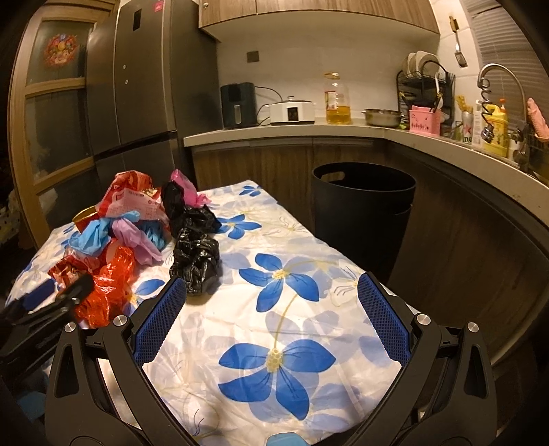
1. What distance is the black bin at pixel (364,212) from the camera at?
322 mm.
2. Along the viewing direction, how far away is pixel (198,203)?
467 mm.
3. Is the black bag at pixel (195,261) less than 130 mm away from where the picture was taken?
No.
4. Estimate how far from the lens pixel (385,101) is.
1167 mm.
